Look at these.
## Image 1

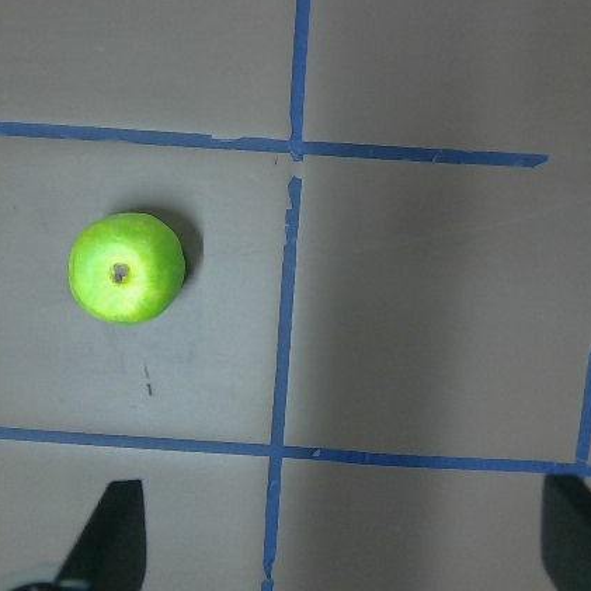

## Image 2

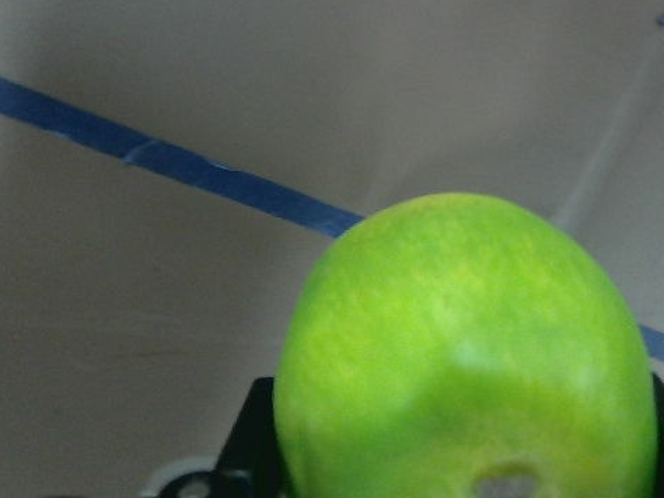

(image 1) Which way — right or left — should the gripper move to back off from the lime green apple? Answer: right
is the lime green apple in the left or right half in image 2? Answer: right
